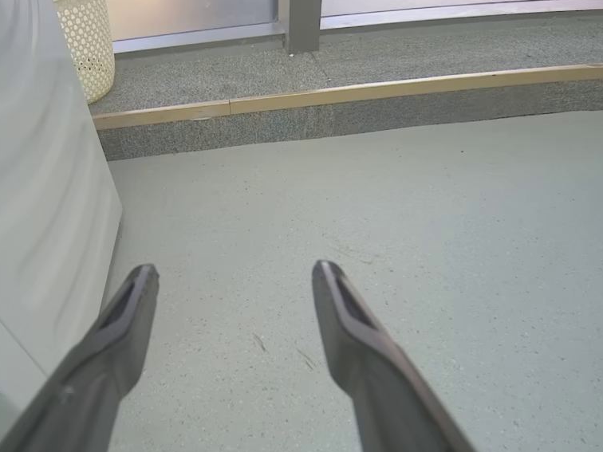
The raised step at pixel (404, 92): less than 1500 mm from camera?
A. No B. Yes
B
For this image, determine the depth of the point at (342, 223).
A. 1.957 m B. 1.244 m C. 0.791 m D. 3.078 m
C
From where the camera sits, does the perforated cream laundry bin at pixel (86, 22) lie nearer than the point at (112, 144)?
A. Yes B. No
A
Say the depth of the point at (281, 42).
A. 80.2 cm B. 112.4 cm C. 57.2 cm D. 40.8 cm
B
